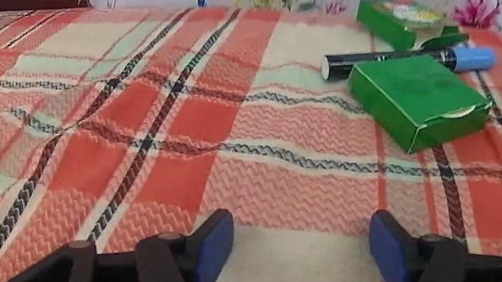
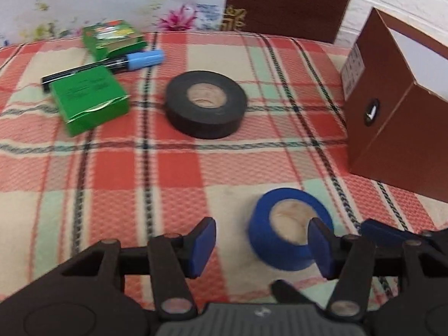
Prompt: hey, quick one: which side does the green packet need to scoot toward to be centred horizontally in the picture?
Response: Right.

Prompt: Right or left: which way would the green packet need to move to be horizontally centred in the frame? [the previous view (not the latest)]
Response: Left.

